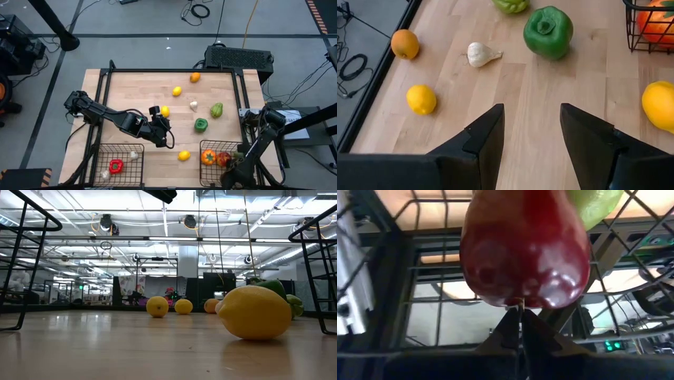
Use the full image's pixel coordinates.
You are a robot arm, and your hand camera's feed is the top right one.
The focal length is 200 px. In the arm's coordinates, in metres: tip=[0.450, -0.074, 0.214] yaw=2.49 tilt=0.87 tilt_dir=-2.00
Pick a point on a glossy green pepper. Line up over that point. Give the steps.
Glossy green pepper: at (547, 32)
Where the gripper would land: (558, 161)
Offset right in the image ≈ 0.007 m (measured in the arm's xy plane; from this camera angle, the point appears left of the landing spot)
Offset up in the image ≈ 0.175 m
Image right, in the arm's axes = (cos(yaw), sin(yaw)) = (cos(2.49), sin(2.49)) = (-0.795, 0.606)
Image up, in the arm's axes = (-sin(yaw), cos(yaw)) = (-0.606, -0.795)
Move = offset right · image right + offset up · image up = 0.007 · (-0.795, 0.606) + 0.175 · (-0.606, -0.795) = (-0.112, -0.135) m
New position = tip + move = (0.450, -0.074) + (-0.112, -0.135) = (0.338, -0.209) m
Distance to move = √((-0.112)² + (-0.135)²) = 0.175 m
Lined up before the move (within 0.02 m)? 0.175 ≥ 0.02, so no
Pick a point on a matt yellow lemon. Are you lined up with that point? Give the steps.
Matt yellow lemon: at (667, 107)
Where the gripper would land: (558, 161)
Offset right in the image ≈ 0.140 m
Offset up in the image ≈ 0.052 m
Image right, in the arm's axes = (cos(yaw), sin(yaw)) = (cos(2.49), sin(2.49)) = (-0.795, 0.606)
Image up, in the arm's axes = (-sin(yaw), cos(yaw)) = (-0.606, -0.795)
Move = offset right · image right + offset up · image up = 0.140 · (-0.795, 0.606) + 0.052 · (-0.606, -0.795) = (-0.143, 0.044) m
New position = tip + move = (0.450, -0.074) + (-0.143, 0.044) = (0.307, -0.030) m
Distance to move = √((-0.143)² + 0.044²) = 0.150 m
Lined up (within 0.02 m)? 0.150 ≥ 0.02, so no
